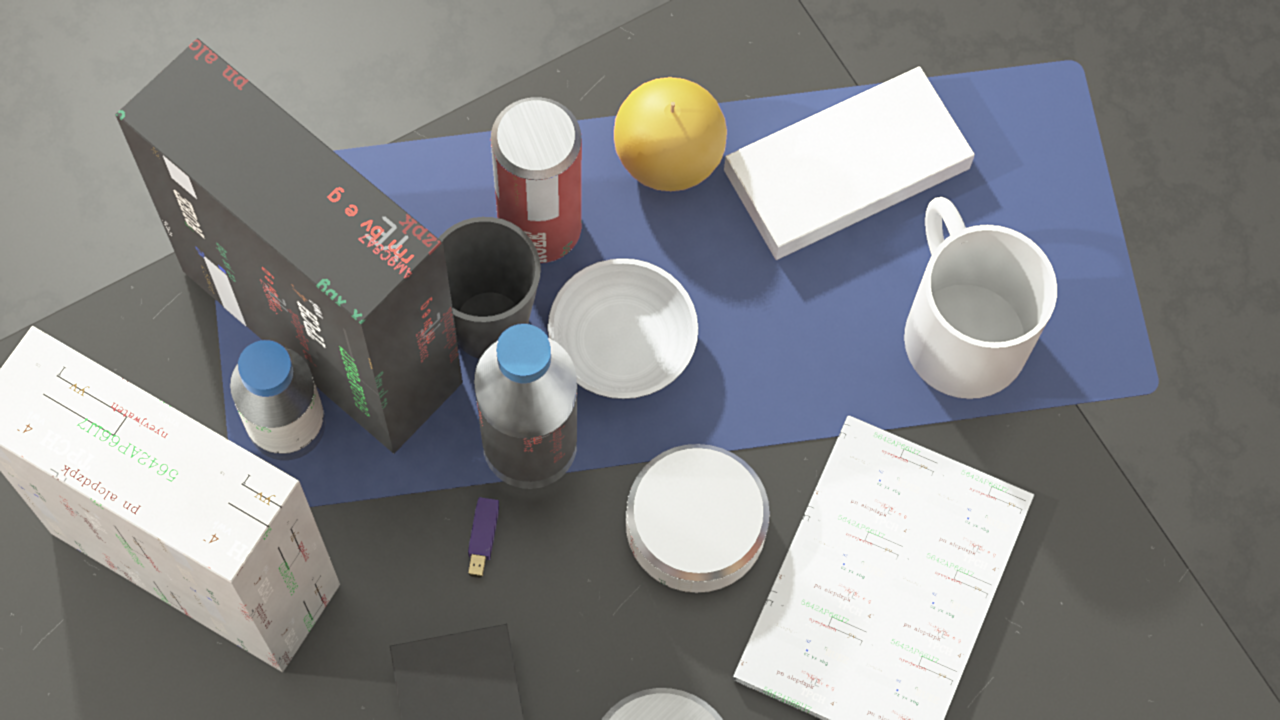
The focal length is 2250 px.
> Estimate the camera's range to the surface at (401, 4). [m] Just the number.
2.39
> The cup @ (489, 279) is how far from the camera (m)? Just the number.
1.40
> Work out how far the can @ (539, 173) is from the camera's viewpoint. [m] Just the number.
1.30
> need distance the bottle @ (277, 401) to the can @ (539, 173)
[m] Just the number.
0.20
